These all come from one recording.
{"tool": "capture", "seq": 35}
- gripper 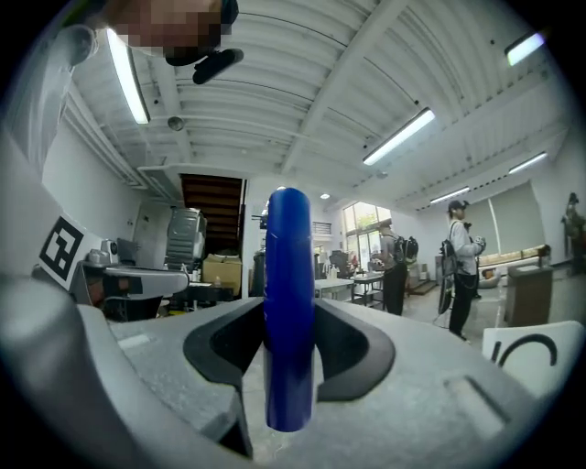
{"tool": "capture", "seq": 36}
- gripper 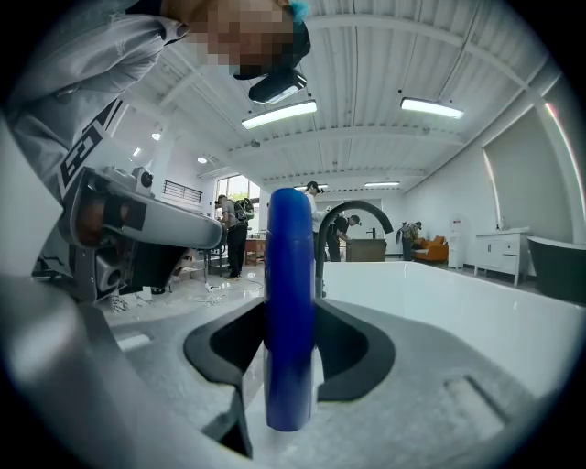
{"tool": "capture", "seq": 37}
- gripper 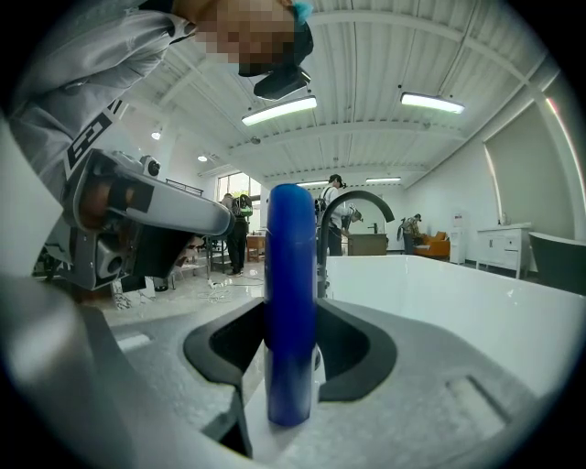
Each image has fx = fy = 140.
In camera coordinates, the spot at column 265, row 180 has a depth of 15.5 ft.
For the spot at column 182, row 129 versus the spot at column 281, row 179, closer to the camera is the spot at column 182, row 129.
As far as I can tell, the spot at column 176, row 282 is 5.7 ft from the camera.
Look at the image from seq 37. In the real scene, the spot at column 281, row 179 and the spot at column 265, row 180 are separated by 2.0 ft, point to point.
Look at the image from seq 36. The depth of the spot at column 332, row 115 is 6.5 ft.
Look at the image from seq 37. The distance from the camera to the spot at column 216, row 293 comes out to 5.1 ft.
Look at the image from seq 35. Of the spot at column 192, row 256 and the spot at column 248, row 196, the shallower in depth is the spot at column 192, row 256.
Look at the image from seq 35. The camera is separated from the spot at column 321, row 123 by 5.1 ft.
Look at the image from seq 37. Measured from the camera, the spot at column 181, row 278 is 6.3 ft away.
